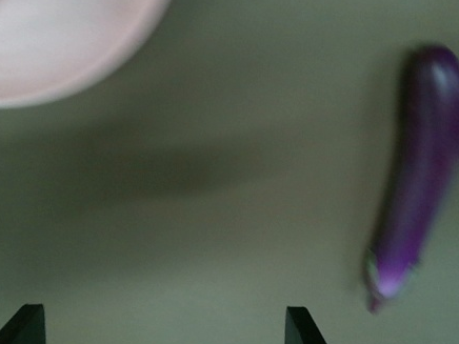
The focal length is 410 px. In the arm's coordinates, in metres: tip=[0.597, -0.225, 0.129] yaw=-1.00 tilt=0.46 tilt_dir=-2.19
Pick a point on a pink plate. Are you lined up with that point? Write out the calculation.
Pink plate: pixel (85, 18)
Spot straight below the gripper: (140, 157)
Gap right in the picture ≈ -0.023 m
Gap up in the picture ≈ 0.093 m
Picture right, in the arm's axes = (cos(yaw), sin(yaw)) = (cos(-1.00), sin(-1.00)) = (0.540, -0.841)
Picture up, in the arm's axes = (-sin(yaw), cos(yaw)) = (0.841, 0.540)
Move = gap right × picture right + gap up × picture up = -0.023 × (0.540, -0.841) + 0.093 × (0.841, 0.540) = (0.066, 0.070) m
Goal = tip + move = (0.597, -0.225) + (0.066, 0.070) = (0.663, -0.155) m
Distance to move = √(0.066² + 0.070²) = 0.096 m
Lined up (within 0.02 m)? 0.096 ≥ 0.02, so no
